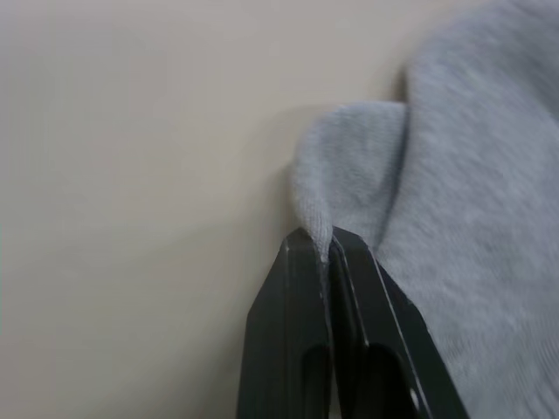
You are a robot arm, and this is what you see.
Less than 20cm between the lens and point <472, 99>? True or false?
Answer: True
Can you tell how far point <481, 287> is from the camera? [centimeters]
Answer: 9.1cm
Please report the distance between the lens and point <523, 223>. [centimeters]
Answer: 9.9cm
What's the depth to point <466, 155>? [centimeters]
Answer: 9.8cm
how far away is point <327, 185> from the camera in this shot
[centimeters]
Answer: 9.1cm
More than 5cm between the camera and point <449, 216>? True or false?
Answer: True
I want to know how far point <269, 178> is from the camera. [centimeters]
Answer: 10.4cm
